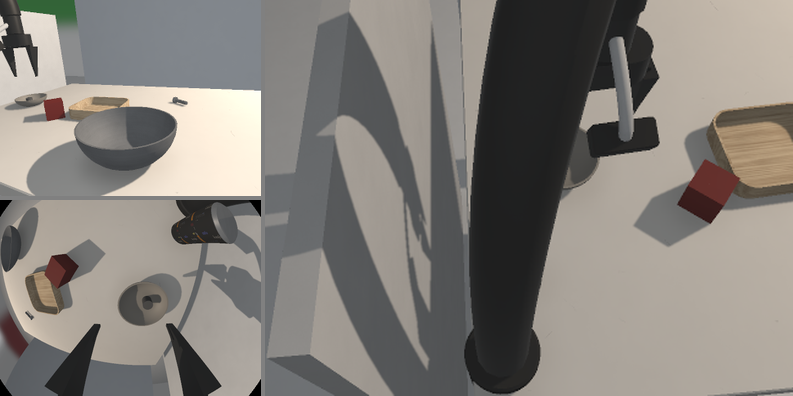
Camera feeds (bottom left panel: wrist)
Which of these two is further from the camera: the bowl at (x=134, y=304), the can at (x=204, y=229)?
bowl
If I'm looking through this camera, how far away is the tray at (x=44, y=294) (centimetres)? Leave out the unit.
23.2
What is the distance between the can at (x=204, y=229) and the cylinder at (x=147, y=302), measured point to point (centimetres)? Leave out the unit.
17.3
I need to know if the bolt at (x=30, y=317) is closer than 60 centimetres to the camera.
yes
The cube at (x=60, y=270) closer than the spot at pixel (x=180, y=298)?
yes
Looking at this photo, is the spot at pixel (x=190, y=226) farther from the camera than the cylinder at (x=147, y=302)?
no
